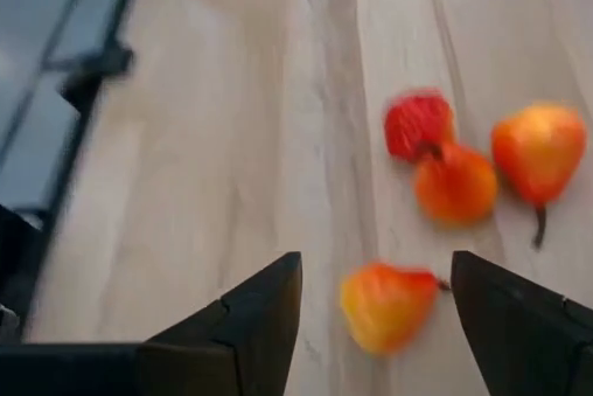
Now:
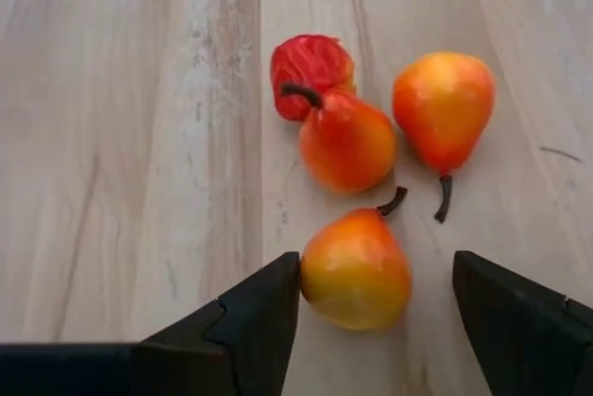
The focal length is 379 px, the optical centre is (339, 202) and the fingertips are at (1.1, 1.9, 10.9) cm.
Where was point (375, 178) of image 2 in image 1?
[479, 214]
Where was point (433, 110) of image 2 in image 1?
[530, 156]
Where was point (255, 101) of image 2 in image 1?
[364, 140]
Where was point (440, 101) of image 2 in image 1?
[536, 148]
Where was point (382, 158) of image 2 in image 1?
[486, 197]
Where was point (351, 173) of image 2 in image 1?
[460, 210]
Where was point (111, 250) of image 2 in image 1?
[253, 267]
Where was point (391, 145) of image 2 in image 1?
[493, 185]
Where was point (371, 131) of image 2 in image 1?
[478, 176]
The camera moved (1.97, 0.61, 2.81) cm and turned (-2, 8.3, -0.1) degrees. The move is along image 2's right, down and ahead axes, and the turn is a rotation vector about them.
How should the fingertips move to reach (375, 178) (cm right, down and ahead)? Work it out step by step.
Match in image 1: (479, 214)
Lens distortion: small
Corrected for the turn = (479, 214) rotated by (2, -8.3, 0.1) degrees = (419, 201)
Disparity in x = 419 - 375 = 44 px
Pixels from centre = 419 - 339 = 80 px
Depth = (focal length * move right - pixels from centre * move ahead) / disparity = (379 * 1.97 - 80 * 2.81) / 44 = (746.63 - 224.8) / 44 = 521.83 / 44 = 11.9 cm
Right of the camera = (x - centre x) * depth / focal length = (375 - 339) * 11.9 / 379 = 1.1 cm
Down from the camera = (y - centre y) * depth / focal length = (178 - 202) * 11.9 / 379 = -0.8 cm
From the fingertips = (right, down, depth) - fingertips = (1.1, -0.8, 11.9) - (1.1, 1.9, 10.9) = (0.0, -2.7, 1.0) cm
Between the fingers? no
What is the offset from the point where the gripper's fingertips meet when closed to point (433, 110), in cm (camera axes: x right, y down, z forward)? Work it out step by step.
Match in image 1: (530, 156)
Lens distortion: small
Corrected for the turn = (530, 156) rotated by (2, -8.3, 0.1) degrees = (466, 146)
Disparity in y = 146 - 110 = 36 px
Pixels from centre = 146 - 202 = -56 px
Depth = (focal length * move down - pixels from centre * move ahead) / disparity = (379 * 0.61 - (-56) * 2.81) / 36 = (231.19 - (-157.36)) / 36 = 388.55 / 36 = 10.8 cm
Right of the camera = (x - centre x) * depth / focal length = (433 - 339) * 10.8 / 379 = 2.7 cm
Down from the camera = (y - centre y) * depth / focal length = (110 - 202) * 10.8 / 379 = -2.6 cm
From the fingertips = (right, down, depth) - fingertips = (2.7, -2.6, 10.8) - (1.1, 1.9, 10.9) = (1.6, -4.5, -0.1) cm
Between the fingers? no
